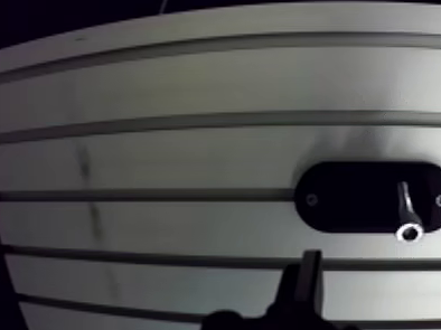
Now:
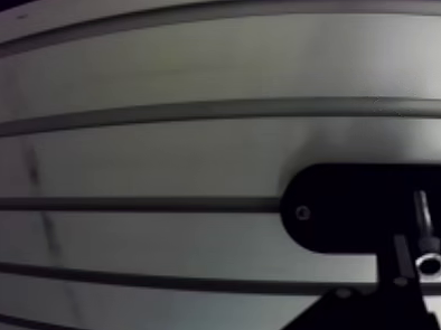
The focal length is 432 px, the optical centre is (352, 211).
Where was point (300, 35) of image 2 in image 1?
[310, 63]
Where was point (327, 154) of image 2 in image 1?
[330, 155]
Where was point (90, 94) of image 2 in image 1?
[140, 105]
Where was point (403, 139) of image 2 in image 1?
[390, 143]
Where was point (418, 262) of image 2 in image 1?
[399, 230]
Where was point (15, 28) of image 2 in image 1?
[73, 48]
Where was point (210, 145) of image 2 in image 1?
[239, 148]
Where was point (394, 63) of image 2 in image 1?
[381, 84]
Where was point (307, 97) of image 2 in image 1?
[315, 111]
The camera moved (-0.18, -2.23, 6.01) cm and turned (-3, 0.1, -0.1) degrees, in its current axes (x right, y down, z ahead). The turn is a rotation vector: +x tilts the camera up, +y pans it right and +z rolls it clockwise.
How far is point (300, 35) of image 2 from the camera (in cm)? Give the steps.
In image 1: (310, 63)
Lens distortion: too large to triangulate
Depth ~ 18.7 cm
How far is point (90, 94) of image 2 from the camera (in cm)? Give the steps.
In image 1: (140, 105)
Lens distortion: too large to triangulate
Depth ~ 19.5 cm
